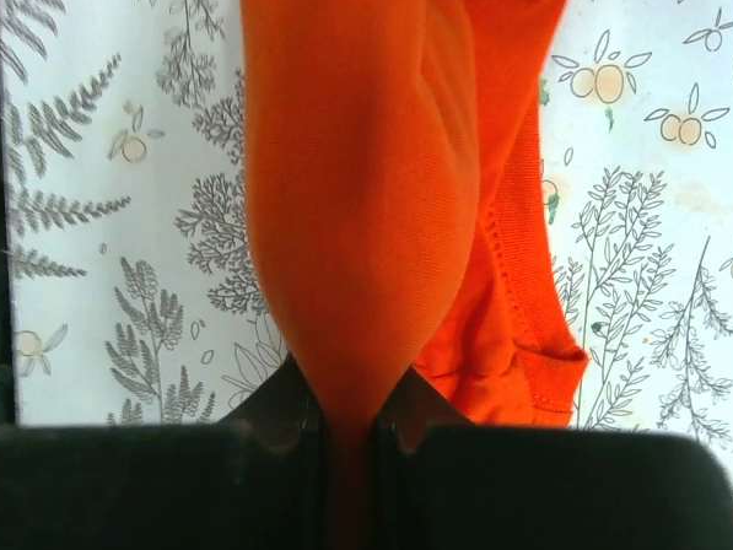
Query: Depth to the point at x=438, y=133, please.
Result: 9.7 cm
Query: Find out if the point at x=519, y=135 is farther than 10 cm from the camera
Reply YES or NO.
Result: YES
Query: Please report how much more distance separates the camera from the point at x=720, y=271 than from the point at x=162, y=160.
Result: 3.5 cm
